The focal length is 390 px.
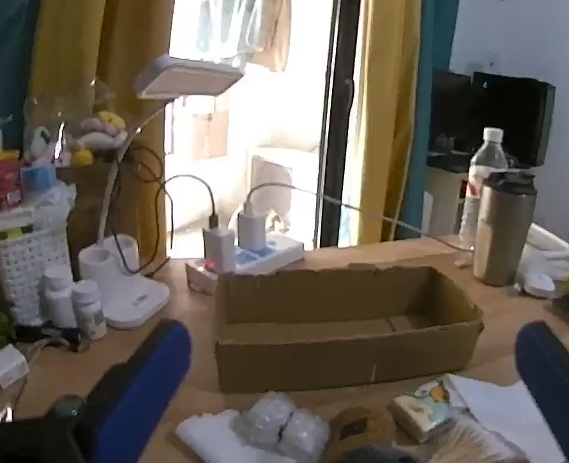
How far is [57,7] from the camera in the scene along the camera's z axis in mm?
470

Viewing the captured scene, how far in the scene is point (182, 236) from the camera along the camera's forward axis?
92.87 inches

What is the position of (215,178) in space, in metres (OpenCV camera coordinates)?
(-0.444, -0.330, 2.464)

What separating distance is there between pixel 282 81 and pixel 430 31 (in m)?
0.813

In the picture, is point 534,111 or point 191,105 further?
point 191,105

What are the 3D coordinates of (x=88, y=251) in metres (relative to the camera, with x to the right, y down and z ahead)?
(-0.245, 0.027, 0.444)

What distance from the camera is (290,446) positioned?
10.23 inches

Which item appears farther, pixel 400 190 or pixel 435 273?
pixel 400 190

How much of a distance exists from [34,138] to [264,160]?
6.428ft

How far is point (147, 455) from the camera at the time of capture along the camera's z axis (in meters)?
0.268

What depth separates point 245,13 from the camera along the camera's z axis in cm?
157.7

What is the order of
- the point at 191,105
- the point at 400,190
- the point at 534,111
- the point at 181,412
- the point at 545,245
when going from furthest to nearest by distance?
the point at 191,105 > the point at 534,111 > the point at 400,190 > the point at 545,245 > the point at 181,412

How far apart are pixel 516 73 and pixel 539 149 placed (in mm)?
511

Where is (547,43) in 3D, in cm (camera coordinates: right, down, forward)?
(143.5, -106.3, 164.1)

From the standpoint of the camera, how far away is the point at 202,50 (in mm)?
1771

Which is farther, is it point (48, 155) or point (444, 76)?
point (444, 76)

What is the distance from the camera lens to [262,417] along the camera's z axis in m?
0.275

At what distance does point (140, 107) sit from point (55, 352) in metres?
0.401

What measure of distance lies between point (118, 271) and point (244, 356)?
22.1 cm

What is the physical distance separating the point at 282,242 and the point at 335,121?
0.889m

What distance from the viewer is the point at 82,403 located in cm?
7.5

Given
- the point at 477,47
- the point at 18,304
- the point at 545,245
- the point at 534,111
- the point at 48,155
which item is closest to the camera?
the point at 18,304

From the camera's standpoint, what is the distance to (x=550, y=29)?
1607 millimetres
